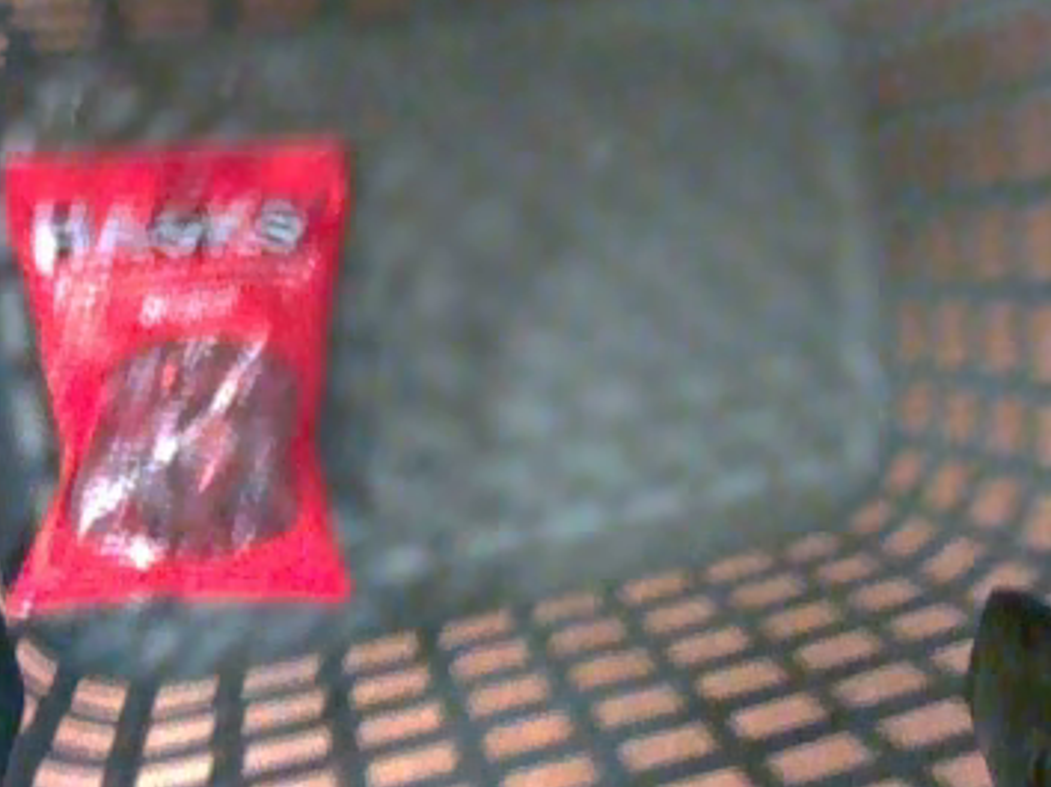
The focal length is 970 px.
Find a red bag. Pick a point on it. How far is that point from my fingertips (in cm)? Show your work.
Where the fingertips would meet: pixel (491, 649), depth ≈ 9.5 cm
Red bag: pixel (173, 242), depth ≈ 32.3 cm
Forward = object depth − fingertip depth = 32.3 − 9.5 = 22.8 cm
Right of the fingertips ≈ -10.9 cm
Down from the fingertips ≈ -5.6 cm
Straight-line distance = √(forward² + right² + down²) = √(22.8² + (-10.9)² + (-5.6)²) = 25.9 cm
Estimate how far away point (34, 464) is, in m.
0.337
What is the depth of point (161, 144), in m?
0.344
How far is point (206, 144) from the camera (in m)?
0.348
